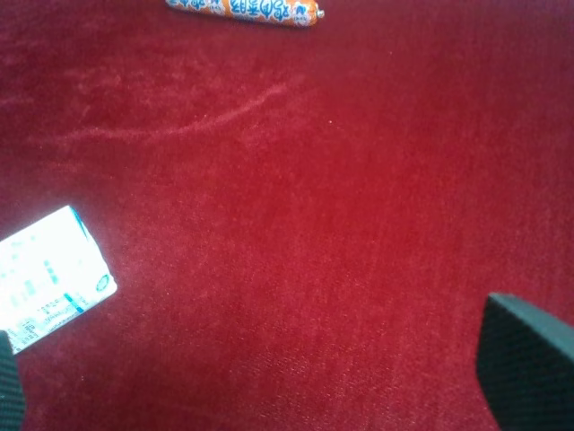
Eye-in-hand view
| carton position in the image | x=46, y=278 |
